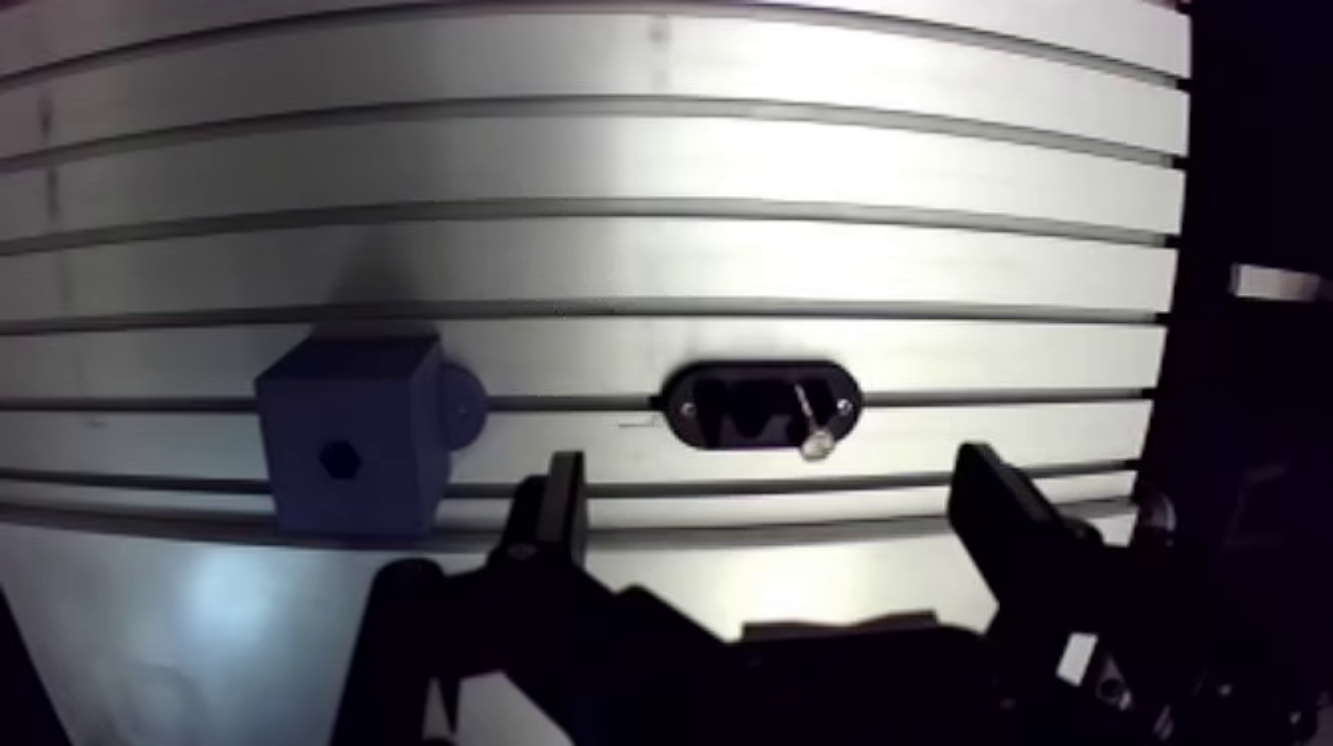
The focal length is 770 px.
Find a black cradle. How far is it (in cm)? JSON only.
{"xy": [715, 405], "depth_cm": 38.1}
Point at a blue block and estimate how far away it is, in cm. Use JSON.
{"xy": [385, 427], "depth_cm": 31.3}
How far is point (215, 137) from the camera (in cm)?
33.3
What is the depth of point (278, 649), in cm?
41.8
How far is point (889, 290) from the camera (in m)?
0.38
